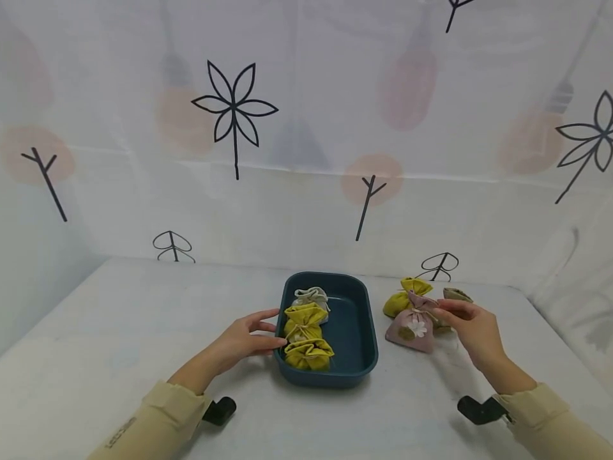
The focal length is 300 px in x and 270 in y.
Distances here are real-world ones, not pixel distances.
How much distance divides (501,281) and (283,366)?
1.879ft

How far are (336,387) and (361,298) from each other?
18.0 centimetres

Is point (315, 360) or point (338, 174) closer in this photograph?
point (315, 360)

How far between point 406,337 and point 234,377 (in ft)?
0.998

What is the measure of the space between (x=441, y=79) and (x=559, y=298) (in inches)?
21.71

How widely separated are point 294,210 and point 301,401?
37.6 cm

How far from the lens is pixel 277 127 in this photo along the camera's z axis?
518 millimetres

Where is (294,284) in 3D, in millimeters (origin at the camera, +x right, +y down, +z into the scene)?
(-23, 119, 597)

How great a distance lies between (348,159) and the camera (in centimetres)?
54.1

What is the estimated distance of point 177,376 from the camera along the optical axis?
387 mm

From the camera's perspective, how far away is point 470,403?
0.400 meters

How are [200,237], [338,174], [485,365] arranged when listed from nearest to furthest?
[485,365]
[338,174]
[200,237]

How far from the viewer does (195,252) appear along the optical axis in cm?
71.9

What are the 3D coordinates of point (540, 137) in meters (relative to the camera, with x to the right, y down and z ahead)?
(0.406, -0.178, 0.510)

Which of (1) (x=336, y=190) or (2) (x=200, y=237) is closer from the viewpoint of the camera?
(1) (x=336, y=190)

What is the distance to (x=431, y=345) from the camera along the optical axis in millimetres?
542

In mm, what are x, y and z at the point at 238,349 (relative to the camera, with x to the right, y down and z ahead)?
(-98, 191, 435)

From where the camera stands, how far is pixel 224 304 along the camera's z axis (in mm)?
620

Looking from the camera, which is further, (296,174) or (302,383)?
(296,174)

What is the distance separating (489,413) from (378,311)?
0.881 ft

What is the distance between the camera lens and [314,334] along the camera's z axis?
503mm

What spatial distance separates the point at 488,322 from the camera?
1.411ft

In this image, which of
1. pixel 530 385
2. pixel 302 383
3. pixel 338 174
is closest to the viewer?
pixel 530 385
